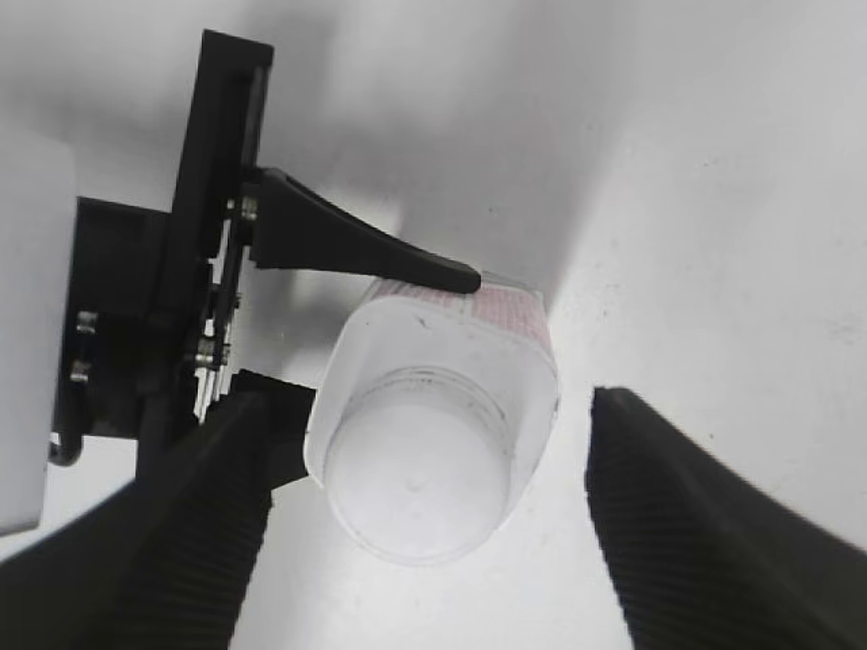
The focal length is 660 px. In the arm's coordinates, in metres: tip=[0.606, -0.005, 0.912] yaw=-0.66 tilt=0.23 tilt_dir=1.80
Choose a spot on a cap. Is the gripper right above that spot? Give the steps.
Cap: at (421, 466)
Going straight down, the gripper lands at: (440, 408)
Offset right in the picture ≈ -0.003 m
Offset up in the picture ≈ -0.011 m
Picture right, in the arm's axes = (cos(yaw), sin(yaw)) = (cos(-0.66), sin(-0.66)) = (0.790, -0.613)
Picture up, in the arm's axes = (-sin(yaw), cos(yaw)) = (0.613, 0.790)
Move = offset right × picture right + offset up × picture up = -0.003 × (0.790, -0.613) + (-0.011) × (0.613, 0.790) = (-0.009, -0.007) m
Target = tip + move = (0.606, -0.005) + (-0.009, -0.007) = (0.597, -0.012) m
Distance to move = √((-0.009)² + (-0.007)²) = 0.011 m
Lined up (within 0.02 m)? 0.011 < 0.02, so yes
